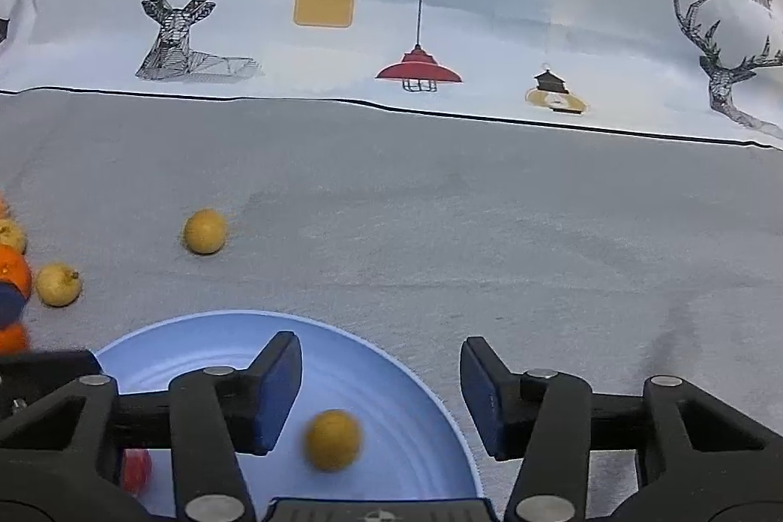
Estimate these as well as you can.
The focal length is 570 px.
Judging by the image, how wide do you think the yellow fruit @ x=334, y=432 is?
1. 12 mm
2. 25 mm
2

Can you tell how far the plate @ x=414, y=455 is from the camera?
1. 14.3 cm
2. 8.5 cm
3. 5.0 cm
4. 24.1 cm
4

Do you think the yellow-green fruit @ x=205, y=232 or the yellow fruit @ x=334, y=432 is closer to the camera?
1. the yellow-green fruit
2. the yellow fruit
2

